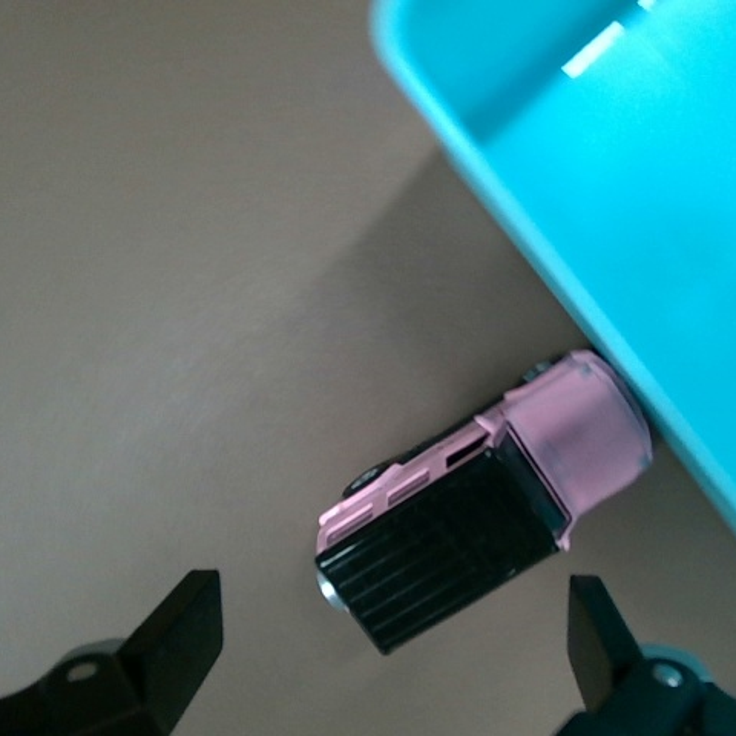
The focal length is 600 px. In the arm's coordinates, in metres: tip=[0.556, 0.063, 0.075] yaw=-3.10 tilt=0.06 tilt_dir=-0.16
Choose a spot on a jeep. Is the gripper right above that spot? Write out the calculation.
Jeep: pixel (482, 514)
Spot straight below the gripper: (411, 542)
Offset right in the picture ≈ 0.023 m
Offset up in the picture ≈ 0.010 m
Picture right, in the arm's axes = (cos(yaw), sin(yaw)) = (cos(-3.10), sin(-3.10)) = (-0.999, -0.042)
Picture up, in the arm's axes = (-sin(yaw), cos(yaw)) = (0.042, -0.999)
Move = offset right × picture right + offset up × picture up = 0.023 × (-0.999, -0.042) + 0.010 × (0.042, -0.999) = (-0.023, -0.011) m
Goal = tip + move = (0.556, 0.063) + (-0.023, -0.011) = (0.533, 0.052) m
Distance to move = √((-0.023)² + (-0.011)²) = 0.025 m
Lined up (within 0.02 m)? 0.025 ≥ 0.02, so no
